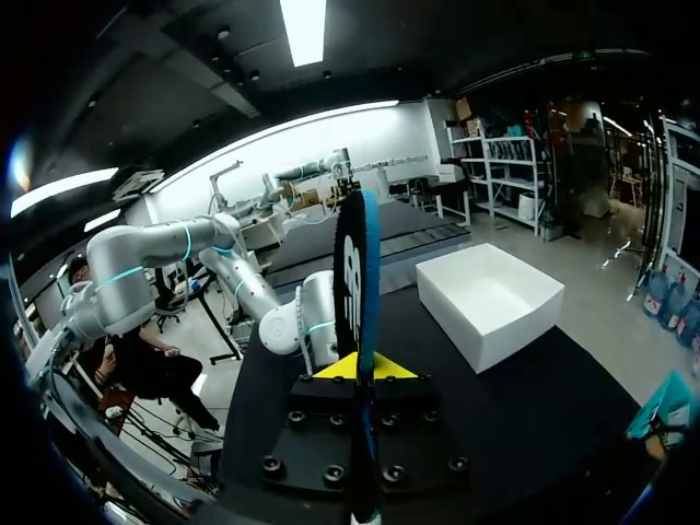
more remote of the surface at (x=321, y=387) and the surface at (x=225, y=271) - the surface at (x=225, y=271)
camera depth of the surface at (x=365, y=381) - 0.09 m
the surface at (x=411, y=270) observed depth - 1.01 m
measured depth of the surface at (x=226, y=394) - 1.43 m
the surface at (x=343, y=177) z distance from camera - 1.47 m
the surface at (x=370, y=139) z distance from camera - 3.88 m
